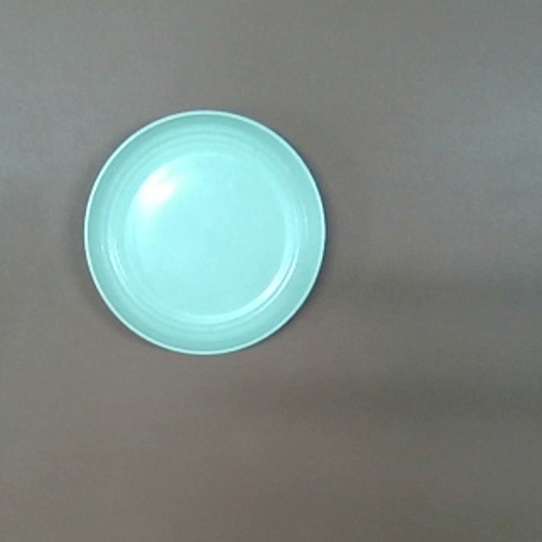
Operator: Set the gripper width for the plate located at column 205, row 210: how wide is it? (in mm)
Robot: It's about 198mm across.
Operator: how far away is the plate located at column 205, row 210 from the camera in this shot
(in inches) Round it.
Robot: It's roughly 22in from the lens.
